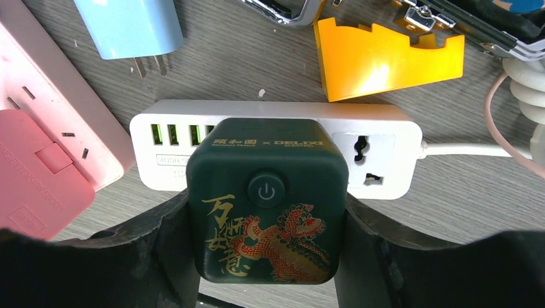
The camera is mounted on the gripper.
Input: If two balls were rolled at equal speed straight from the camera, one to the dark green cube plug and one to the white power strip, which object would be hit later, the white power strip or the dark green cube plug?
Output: the white power strip
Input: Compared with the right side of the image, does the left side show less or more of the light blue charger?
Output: more
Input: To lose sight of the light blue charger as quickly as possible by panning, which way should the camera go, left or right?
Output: right
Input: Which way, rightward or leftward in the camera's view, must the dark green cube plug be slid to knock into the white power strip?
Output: rightward
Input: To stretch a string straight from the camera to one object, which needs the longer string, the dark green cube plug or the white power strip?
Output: the white power strip
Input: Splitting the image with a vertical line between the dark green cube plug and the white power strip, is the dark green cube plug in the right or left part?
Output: left
